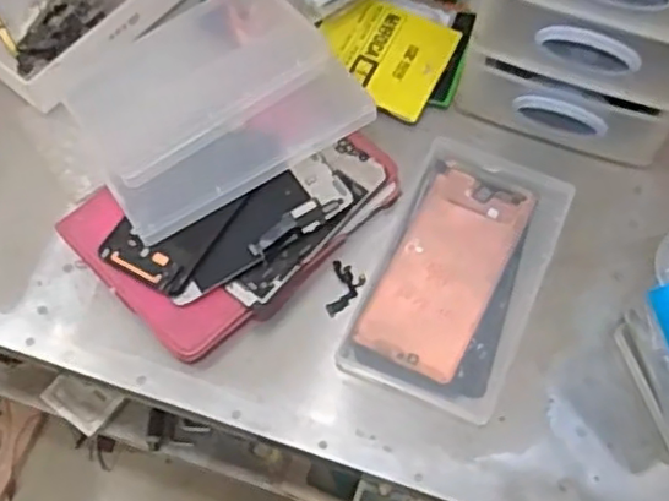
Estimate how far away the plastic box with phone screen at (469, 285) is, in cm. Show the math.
Edges: (500, 162), (408, 397)
Real size ≈ 17.5 cm
Apparent size = √((500 − 408)² + (397 − 162)²) = 252 px
Focal length ≈ 800 px
Distance = focal length × real size ÷ apparent size = 800 × 17.5 ÷ 252 = 55.6 cm
